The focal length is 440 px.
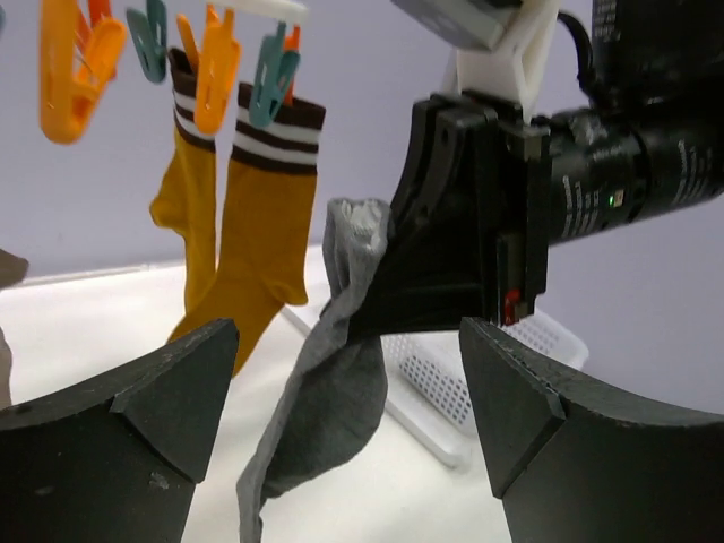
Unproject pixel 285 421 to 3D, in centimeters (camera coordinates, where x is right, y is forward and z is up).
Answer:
(-4.0, 22.4, -7.3)

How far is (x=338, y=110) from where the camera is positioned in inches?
29.82

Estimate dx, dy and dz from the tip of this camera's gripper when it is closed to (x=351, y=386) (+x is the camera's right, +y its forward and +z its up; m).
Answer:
(-0.001, 0.076, -0.039)

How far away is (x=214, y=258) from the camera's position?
1.393ft

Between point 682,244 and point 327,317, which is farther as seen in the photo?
point 682,244

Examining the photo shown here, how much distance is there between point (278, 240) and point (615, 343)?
1.981 ft

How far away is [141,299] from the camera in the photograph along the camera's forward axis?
2.048 feet

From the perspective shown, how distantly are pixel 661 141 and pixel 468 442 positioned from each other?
1.515ft

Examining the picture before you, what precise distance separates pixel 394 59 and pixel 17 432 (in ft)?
2.697

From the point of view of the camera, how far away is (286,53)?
11.20 inches

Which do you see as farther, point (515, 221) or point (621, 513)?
point (515, 221)

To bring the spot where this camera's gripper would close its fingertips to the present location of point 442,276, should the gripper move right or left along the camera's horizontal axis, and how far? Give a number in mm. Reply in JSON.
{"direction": "right", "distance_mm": 43}

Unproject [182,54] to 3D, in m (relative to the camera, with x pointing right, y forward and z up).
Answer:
(-0.143, 0.343, 0.175)

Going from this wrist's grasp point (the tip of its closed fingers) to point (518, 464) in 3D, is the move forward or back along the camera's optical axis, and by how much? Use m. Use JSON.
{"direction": "back", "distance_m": 0.048}

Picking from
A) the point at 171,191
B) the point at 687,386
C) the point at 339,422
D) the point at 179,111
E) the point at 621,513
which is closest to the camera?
the point at 621,513

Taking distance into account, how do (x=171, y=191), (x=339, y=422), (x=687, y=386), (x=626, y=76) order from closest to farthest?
(x=626, y=76) < (x=339, y=422) < (x=171, y=191) < (x=687, y=386)

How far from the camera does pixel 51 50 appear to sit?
0.553 ft

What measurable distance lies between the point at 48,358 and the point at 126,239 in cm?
22.6

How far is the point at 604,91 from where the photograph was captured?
198mm

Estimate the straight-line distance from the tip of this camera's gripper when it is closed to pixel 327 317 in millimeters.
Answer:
53

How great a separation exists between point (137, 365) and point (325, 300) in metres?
0.645

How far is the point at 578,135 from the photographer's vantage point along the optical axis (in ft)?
0.636

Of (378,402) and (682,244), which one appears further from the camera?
(682,244)

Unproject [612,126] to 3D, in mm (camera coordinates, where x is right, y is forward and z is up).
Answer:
(111, 197, 68)

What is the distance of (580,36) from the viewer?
0.642ft

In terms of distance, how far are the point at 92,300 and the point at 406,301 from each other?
0.546 meters

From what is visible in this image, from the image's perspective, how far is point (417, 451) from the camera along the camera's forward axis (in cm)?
53.9
